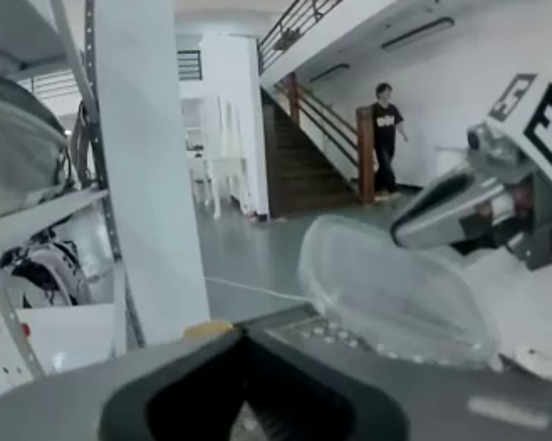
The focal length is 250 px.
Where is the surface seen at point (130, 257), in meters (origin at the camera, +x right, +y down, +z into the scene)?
(-0.393, 0.106, 0.612)

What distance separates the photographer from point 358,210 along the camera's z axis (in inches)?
127.85

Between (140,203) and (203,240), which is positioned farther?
(203,240)

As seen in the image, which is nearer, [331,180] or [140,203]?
[140,203]

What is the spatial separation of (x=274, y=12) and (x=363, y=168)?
17.251 feet

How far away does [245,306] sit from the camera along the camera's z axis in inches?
54.34

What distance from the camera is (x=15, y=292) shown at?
68.9 cm

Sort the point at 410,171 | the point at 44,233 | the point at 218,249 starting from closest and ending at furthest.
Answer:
the point at 44,233, the point at 218,249, the point at 410,171

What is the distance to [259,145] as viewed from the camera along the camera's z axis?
8.817 feet

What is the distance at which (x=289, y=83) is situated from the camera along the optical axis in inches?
189.71

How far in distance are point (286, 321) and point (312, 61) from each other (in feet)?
15.564

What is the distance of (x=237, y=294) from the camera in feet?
4.881

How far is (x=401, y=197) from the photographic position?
387.3 cm

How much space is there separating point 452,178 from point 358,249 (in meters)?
0.120

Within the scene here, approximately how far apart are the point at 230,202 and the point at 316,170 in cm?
140.6

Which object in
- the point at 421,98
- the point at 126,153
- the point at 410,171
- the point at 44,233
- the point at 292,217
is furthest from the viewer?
the point at 410,171

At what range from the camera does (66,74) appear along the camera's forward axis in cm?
387.2

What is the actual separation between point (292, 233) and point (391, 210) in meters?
1.528

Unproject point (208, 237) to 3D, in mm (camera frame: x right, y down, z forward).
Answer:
(-677, 175, 2501)

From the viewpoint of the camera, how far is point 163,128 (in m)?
0.580

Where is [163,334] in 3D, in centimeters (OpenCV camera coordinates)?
(-34.0, 36.4, 70.5)

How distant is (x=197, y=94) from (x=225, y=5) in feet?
8.619
